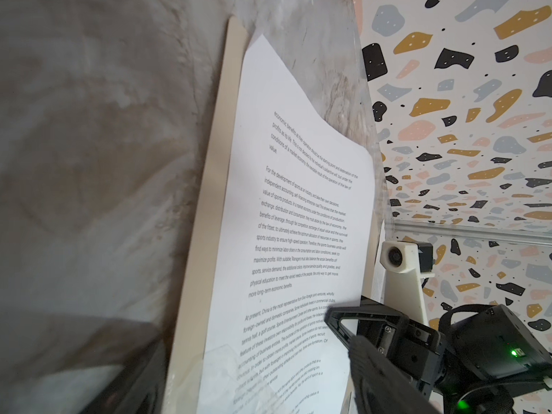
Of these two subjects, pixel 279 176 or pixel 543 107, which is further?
pixel 543 107

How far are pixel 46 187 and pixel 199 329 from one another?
0.259 feet

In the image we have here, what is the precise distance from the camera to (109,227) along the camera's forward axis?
72 millimetres

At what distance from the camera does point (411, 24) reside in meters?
0.311

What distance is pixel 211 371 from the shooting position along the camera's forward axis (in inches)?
4.50

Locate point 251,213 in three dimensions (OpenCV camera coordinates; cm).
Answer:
(-1.4, 0.4, 13.5)

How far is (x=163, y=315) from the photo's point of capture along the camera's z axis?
90 mm

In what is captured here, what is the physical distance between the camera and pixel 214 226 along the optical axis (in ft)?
0.363

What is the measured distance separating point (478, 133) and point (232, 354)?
0.525 metres

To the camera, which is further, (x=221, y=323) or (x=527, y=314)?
(x=527, y=314)

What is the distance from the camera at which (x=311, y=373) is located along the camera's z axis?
236 mm

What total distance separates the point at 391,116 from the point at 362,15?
0.605ft

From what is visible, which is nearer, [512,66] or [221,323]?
[221,323]

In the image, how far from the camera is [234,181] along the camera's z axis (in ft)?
0.398

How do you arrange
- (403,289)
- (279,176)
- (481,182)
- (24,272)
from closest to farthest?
(24,272), (279,176), (403,289), (481,182)

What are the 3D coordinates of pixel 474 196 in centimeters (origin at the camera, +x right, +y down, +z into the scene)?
(48.2, -2.3, 63.3)

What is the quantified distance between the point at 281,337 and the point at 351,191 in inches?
7.73

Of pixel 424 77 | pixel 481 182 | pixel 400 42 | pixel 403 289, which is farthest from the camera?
pixel 481 182

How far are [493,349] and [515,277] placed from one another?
691mm

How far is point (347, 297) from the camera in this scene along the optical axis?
293 mm

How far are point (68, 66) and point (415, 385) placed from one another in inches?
12.07

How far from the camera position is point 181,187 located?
0.308 feet

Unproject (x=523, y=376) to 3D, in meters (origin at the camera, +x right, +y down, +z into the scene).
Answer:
(0.232, 0.150, 0.241)
